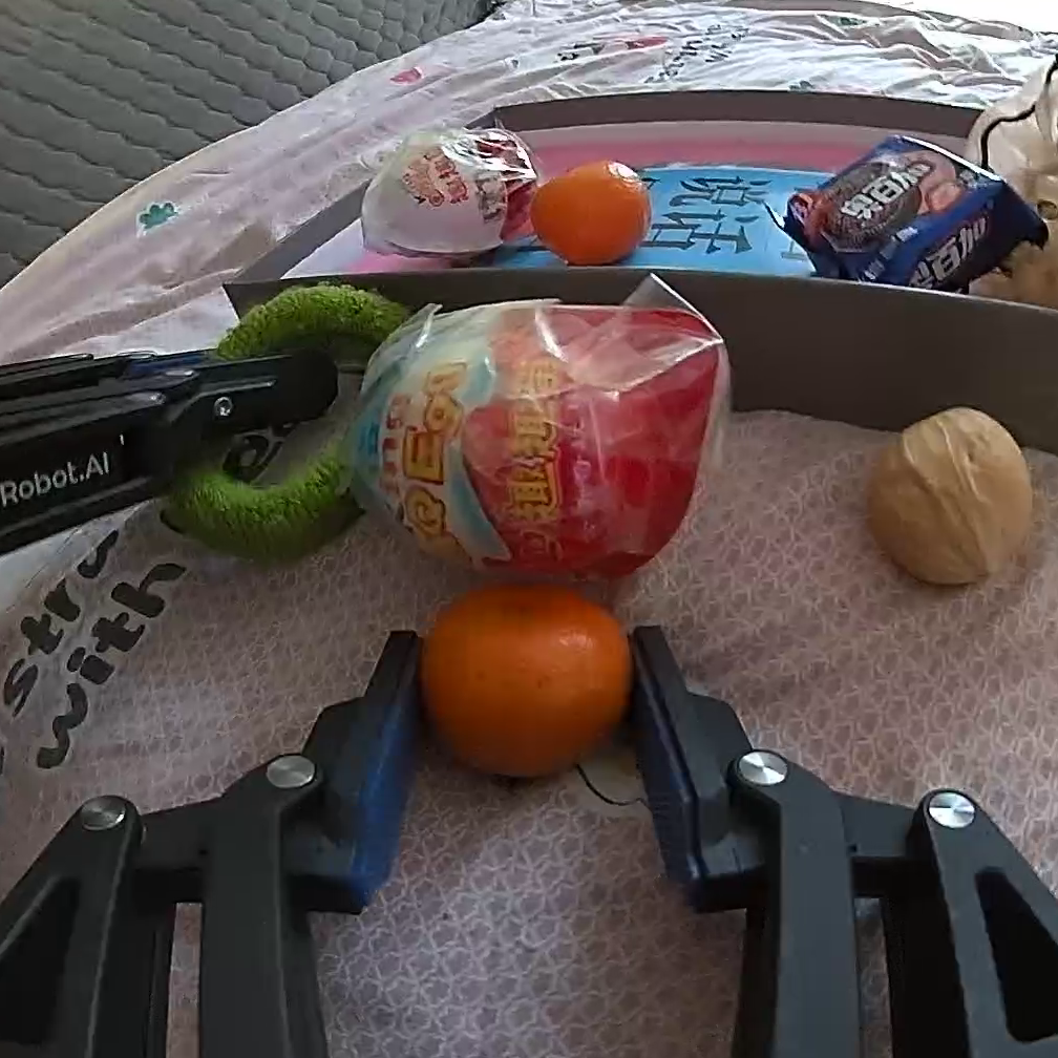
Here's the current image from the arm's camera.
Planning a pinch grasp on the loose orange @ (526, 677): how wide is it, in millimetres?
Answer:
about 35 millimeters
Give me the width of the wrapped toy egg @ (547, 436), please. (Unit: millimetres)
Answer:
about 69 millimeters
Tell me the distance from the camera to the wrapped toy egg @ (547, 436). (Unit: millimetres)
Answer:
about 100 millimeters
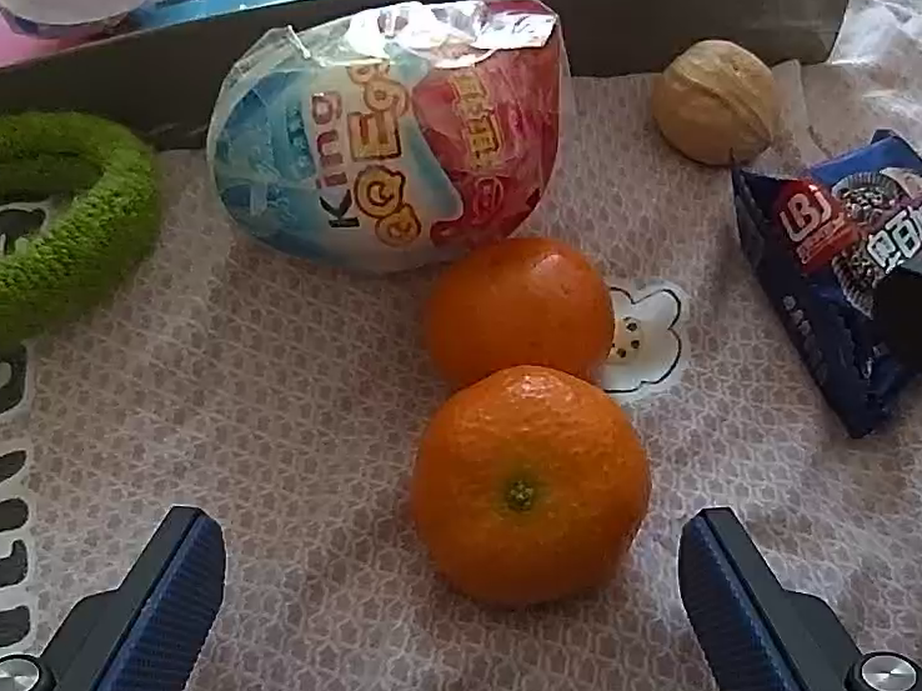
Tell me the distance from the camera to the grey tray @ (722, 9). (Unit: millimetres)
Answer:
about 207 millimeters
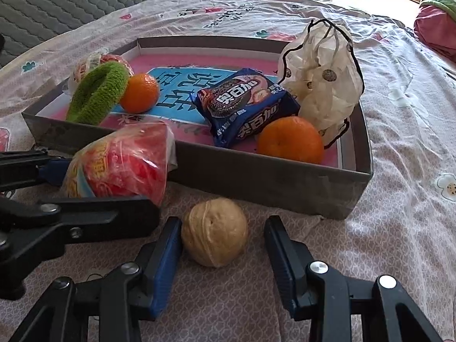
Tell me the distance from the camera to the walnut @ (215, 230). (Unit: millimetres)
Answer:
about 100 millimeters
